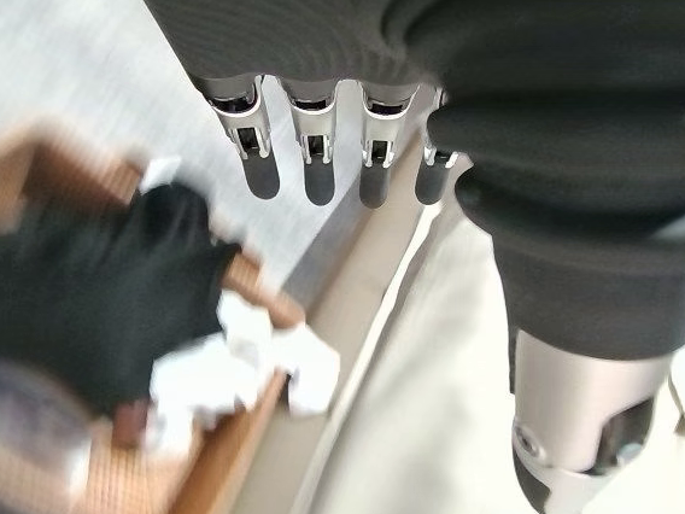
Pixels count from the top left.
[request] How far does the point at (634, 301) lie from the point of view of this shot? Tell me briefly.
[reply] It's roughly 5.9 cm from the lens.
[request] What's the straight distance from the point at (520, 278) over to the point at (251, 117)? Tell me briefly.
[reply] Around 10.4 cm.
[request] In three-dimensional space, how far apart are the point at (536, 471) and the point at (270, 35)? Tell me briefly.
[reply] Best guess: 10.7 cm.
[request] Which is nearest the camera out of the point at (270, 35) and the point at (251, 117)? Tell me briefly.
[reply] the point at (270, 35)
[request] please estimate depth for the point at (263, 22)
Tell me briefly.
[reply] It's about 7.2 cm away.
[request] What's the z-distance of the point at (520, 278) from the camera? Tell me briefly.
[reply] I'd estimate 6.9 cm.
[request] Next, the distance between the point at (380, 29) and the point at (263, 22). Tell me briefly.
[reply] That's roughly 2.3 cm.
